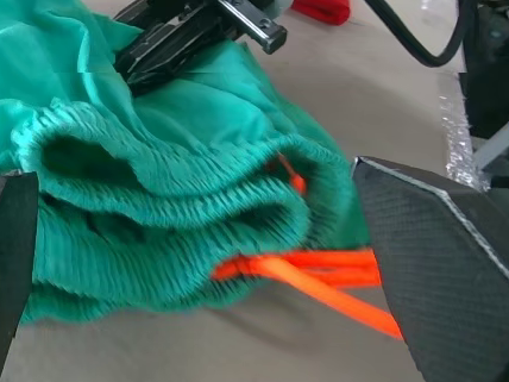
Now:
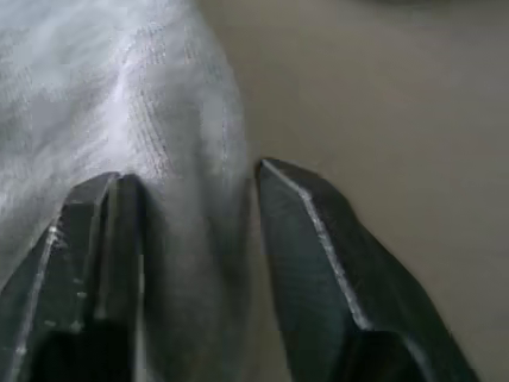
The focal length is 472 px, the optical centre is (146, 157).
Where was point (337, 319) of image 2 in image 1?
on the gripper
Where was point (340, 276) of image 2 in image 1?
on the gripper
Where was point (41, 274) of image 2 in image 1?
on the gripper
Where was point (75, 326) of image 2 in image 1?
on the gripper
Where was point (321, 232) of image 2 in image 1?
on the gripper
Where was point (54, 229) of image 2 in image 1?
on the gripper
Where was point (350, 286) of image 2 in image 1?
on the gripper
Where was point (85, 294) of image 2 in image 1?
on the gripper
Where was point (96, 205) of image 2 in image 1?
on the gripper
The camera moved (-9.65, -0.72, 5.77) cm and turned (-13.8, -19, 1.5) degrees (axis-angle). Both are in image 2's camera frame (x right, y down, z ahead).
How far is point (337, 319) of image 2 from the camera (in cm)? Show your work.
In image 1: it moves with the camera, so can't triangulate
Depth: about 6.0 cm
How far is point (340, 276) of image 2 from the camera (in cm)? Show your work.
In image 1: it moves with the camera, so can't triangulate
Depth: about 6.1 cm
